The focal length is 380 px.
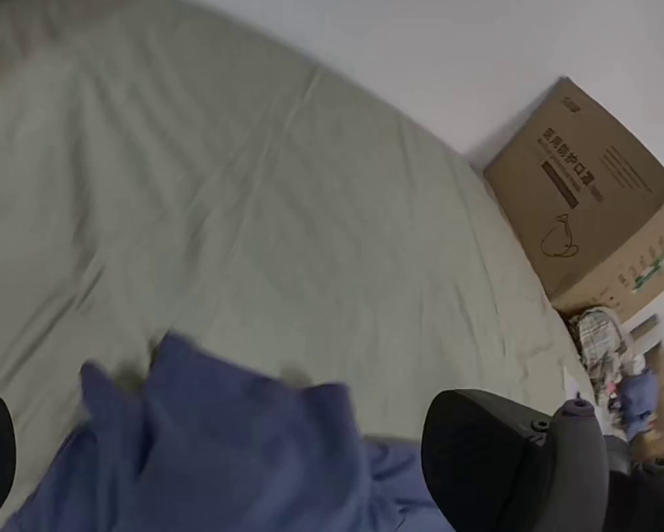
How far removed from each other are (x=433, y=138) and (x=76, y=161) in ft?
3.573

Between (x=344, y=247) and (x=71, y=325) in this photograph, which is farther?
(x=344, y=247)

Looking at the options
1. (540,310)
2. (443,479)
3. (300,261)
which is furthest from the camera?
(540,310)

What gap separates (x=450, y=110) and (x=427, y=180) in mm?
486

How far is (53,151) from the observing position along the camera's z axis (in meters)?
0.273

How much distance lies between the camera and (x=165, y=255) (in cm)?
30.0

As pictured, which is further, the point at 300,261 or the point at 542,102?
the point at 542,102

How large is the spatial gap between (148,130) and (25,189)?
0.577 ft

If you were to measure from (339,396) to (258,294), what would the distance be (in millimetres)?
120

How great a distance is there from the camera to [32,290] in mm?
204

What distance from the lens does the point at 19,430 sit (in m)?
0.156

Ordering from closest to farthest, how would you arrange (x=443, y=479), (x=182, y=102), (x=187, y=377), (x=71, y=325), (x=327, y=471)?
(x=443, y=479), (x=71, y=325), (x=187, y=377), (x=327, y=471), (x=182, y=102)

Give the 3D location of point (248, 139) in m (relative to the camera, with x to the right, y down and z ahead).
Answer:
(-0.112, -0.177, 0.493)

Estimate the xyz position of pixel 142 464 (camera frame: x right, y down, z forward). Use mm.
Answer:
(-109, 131, 198)

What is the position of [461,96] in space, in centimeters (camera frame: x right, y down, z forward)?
(45.6, -52.5, 113.2)

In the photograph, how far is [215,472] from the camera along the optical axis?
0.226 m

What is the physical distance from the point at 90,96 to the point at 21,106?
0.091m

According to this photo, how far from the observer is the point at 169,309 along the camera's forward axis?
0.276 m

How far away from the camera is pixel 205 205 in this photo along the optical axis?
366 millimetres

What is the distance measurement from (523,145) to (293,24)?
0.893m

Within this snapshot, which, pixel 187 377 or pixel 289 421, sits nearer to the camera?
pixel 187 377

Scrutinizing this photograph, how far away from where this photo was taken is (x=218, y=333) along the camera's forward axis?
0.293 meters

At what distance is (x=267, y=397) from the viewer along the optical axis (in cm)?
29.0
